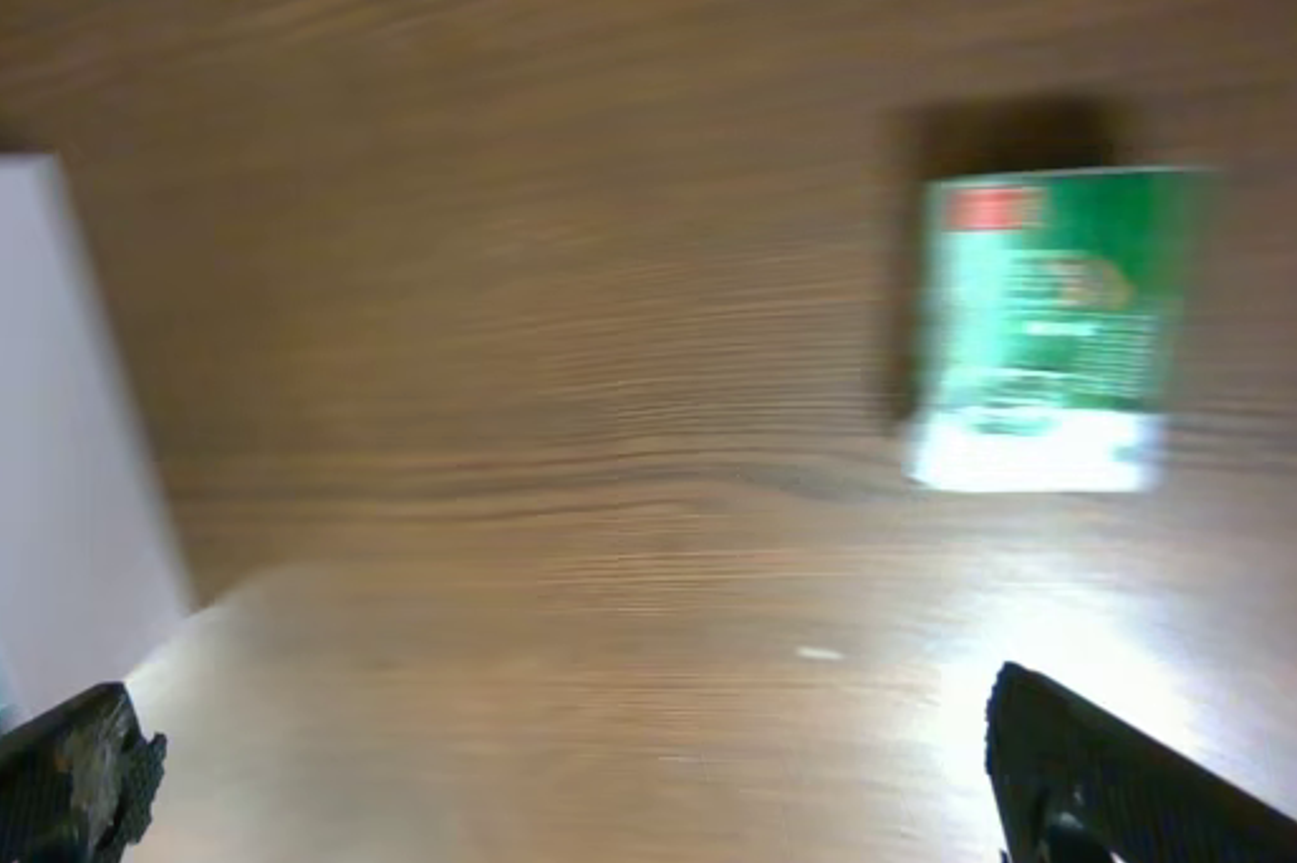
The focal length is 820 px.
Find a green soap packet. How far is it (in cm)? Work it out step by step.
Position in the image: (1056, 243)
Edge pixels: (1045, 491), (1067, 171)
Apparent size = sqrt((1067 - 1045)^2 + (491 - 171)^2) = 321 px
Actual size ≈ 8.7 cm
Distance from the camera = focal length * actual size / apparent size = 820 * 8.7 / 321 = 22.2 cm
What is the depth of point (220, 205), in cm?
28.8
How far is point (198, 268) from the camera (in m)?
0.297
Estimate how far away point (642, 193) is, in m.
0.256
